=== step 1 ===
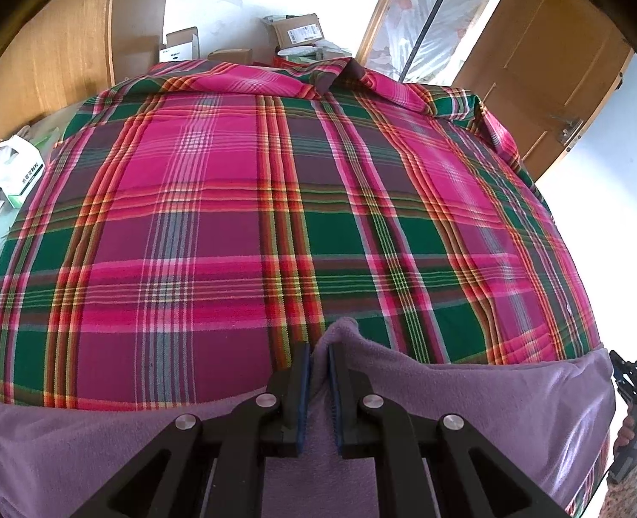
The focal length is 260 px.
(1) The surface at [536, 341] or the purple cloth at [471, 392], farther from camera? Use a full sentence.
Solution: Of the surface at [536, 341] and the purple cloth at [471, 392], the more distant from the viewpoint is the surface at [536, 341].
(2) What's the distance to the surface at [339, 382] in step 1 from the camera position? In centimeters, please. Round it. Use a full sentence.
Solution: The depth of the surface at [339, 382] in step 1 is 9 cm.
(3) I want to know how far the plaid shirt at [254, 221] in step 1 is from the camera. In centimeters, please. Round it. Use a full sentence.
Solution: The plaid shirt at [254, 221] in step 1 lies at roughly 17 cm from the camera.
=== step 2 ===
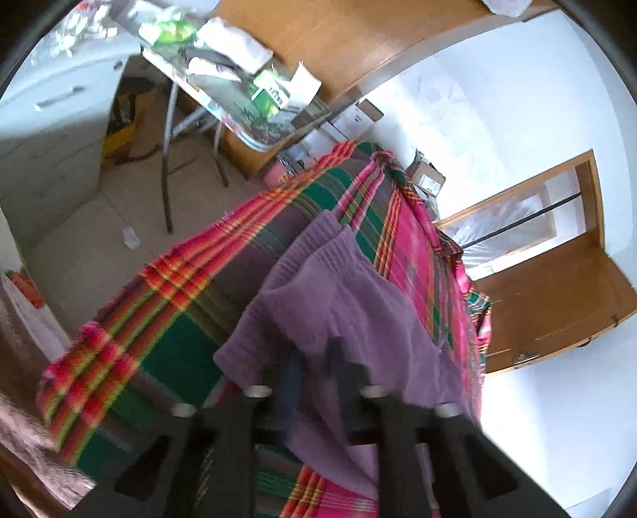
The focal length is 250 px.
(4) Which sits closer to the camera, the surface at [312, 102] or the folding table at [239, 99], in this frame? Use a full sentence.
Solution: Looking at the surface at [312, 102] and the folding table at [239, 99], what sits nearer the lens is the folding table at [239, 99].
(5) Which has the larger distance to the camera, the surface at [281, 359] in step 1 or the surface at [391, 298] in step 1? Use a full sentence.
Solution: Of the pair the surface at [281, 359] in step 1 and the surface at [391, 298] in step 1, the one farther out is the surface at [391, 298] in step 1.
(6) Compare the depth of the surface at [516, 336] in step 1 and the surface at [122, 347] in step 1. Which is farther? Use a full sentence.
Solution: Of the surface at [516, 336] in step 1 and the surface at [122, 347] in step 1, the more distant from the viewpoint is the surface at [516, 336] in step 1.
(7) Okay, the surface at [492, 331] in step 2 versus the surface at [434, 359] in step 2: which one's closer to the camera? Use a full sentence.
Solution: Between the surface at [492, 331] in step 2 and the surface at [434, 359] in step 2, the one that comes first in depth is the surface at [434, 359] in step 2.
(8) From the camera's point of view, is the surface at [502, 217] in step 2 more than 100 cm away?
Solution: Yes
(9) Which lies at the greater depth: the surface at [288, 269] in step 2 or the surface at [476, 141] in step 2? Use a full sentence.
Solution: As for the surface at [288, 269] in step 2 and the surface at [476, 141] in step 2, the farther away is the surface at [476, 141] in step 2.
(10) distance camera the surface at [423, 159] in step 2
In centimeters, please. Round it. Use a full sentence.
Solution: The camera's distance to the surface at [423, 159] in step 2 comes out to 129 cm.
